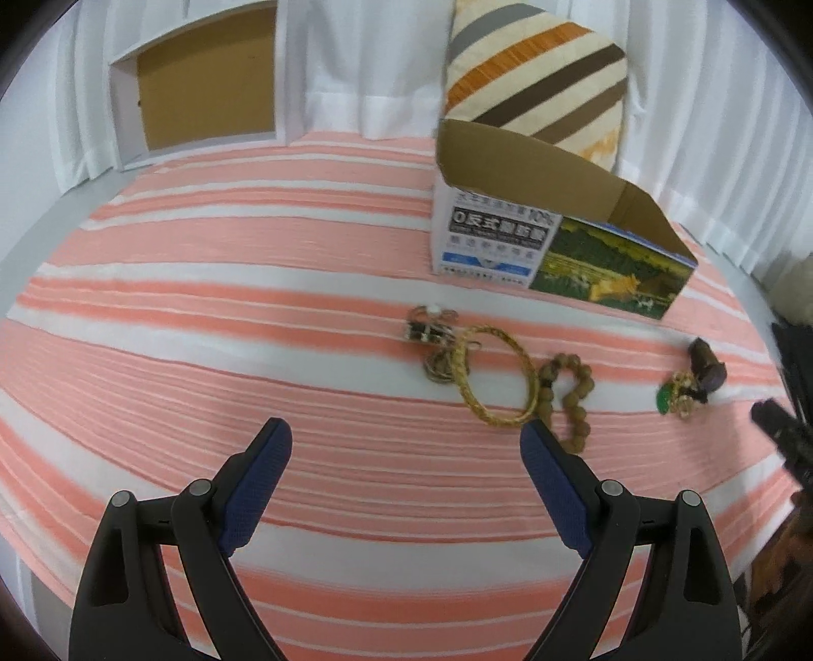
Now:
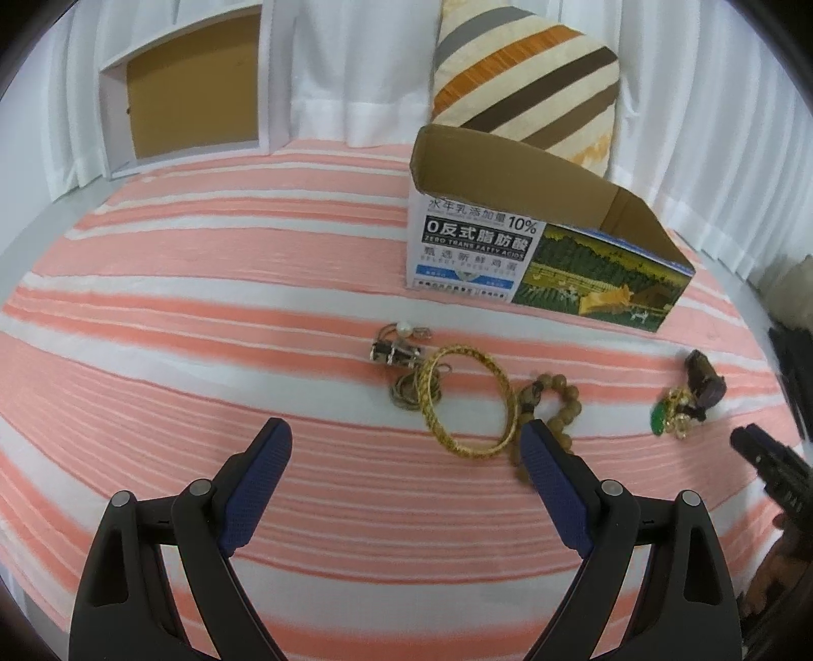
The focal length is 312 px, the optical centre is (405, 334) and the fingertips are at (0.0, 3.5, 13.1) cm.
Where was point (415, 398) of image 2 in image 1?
[448, 372]
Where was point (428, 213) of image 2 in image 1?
[455, 205]
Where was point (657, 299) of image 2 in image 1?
[662, 289]
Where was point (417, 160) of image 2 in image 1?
[442, 155]
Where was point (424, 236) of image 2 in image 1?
[451, 225]
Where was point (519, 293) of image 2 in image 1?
[535, 280]
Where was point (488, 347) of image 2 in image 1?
[510, 328]
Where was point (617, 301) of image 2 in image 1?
[625, 289]
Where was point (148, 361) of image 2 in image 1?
[185, 343]
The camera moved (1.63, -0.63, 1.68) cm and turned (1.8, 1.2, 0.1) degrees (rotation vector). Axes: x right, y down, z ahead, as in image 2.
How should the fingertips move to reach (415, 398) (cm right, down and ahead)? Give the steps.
Match in image 1: (448, 372)
Lens distortion: small
With the camera's turn undone = (448, 372) rotated by (-1.8, -1.2, -0.1) degrees = (442, 382)
Shift in x = 442 - 415 = 27 px
Pixels from centre = 442 - 405 = 37 px
Depth = (focal length * move right - pixels from centre * move ahead) / shift = (312 * 1.63 - 37 * 1.68) / 27 = (508.56 - 62.16) / 27 = 446.4 / 27 = 16.5 cm
Right of the camera = (x - centre x) * depth / focal length = (415 - 405) * 16.5 / 312 = 0.5 cm
Down from the camera = (y - centre y) * depth / focal length = (398 - 334) * 16.5 / 312 = 3.4 cm
From the fingertips = (right, down, depth) - fingertips = (0.5, 3.4, 16.5) - (0.0, 3.5, 13.1) = (0.5, -0.1, 3.4) cm
Would the fingertips close on that exact spot? no
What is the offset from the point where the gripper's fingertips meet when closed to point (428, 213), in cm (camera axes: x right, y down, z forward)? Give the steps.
Match in image 1: (455, 205)
Lens distortion: too large to triangulate
Depth by eye ≈ 19.0 cm
Right of the camera ≈ 1.5 cm
Down from the camera ≈ -7.8 cm
From the fingertips = (right, down, depth) - fingertips = (1.5, -7.8, 19.0) - (0.0, 3.5, 13.1) = (1.5, -11.3, 5.9) cm
Would the fingertips close on that exact spot? no
